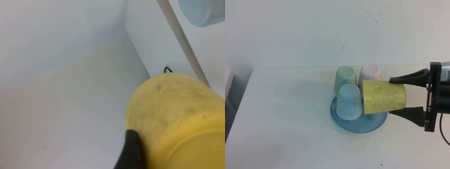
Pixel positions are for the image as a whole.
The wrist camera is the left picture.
Next: the surface at x=97, y=21 or the surface at x=128, y=145, which is closer to the camera? surface at x=128, y=145
Please tell me whether the surface at x=125, y=50 or the surface at x=10, y=19 is farther from the camera. surface at x=125, y=50
What distance is the surface at x=65, y=144 from the camera at, in inches? Just the number. 44.2
Is the surface at x=64, y=62 or the surface at x=24, y=43 the nearer one? surface at x=24, y=43
What's the 3D distance the surface at x=65, y=144 to the surface at x=125, y=50, in inches? Just the number. 24.0
